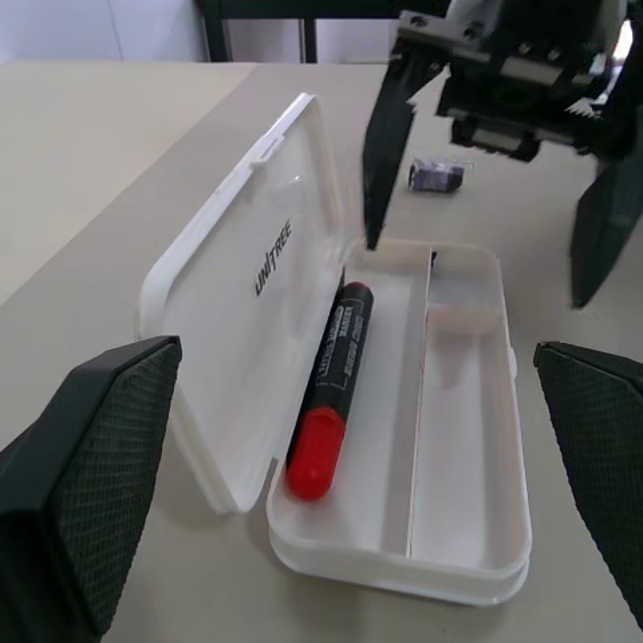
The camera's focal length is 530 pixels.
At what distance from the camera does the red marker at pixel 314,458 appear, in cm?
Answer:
19
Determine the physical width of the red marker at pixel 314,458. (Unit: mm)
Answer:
17
